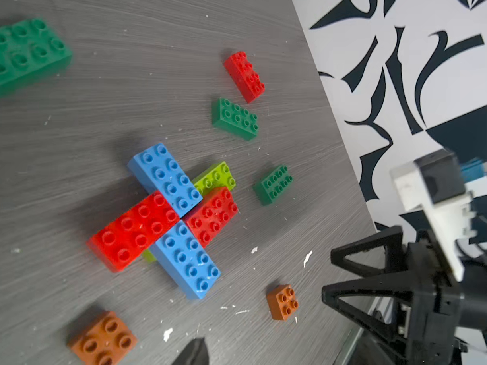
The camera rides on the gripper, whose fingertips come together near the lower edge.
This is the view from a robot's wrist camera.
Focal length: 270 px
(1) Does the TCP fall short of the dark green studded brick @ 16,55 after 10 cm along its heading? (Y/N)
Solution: Y
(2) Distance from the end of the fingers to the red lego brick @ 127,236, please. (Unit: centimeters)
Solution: 16.7 cm
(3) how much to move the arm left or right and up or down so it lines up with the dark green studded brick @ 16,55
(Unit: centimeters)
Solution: Left by 19.3 cm and up by 9.1 cm
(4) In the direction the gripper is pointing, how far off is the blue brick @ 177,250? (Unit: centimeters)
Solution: 13.3 cm
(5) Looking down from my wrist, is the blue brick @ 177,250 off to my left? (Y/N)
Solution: Y
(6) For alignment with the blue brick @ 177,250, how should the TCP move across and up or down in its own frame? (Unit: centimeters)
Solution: Left by 8.8 cm and down by 5.4 cm
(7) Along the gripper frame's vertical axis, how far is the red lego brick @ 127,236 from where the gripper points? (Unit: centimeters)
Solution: Down by 2.9 cm
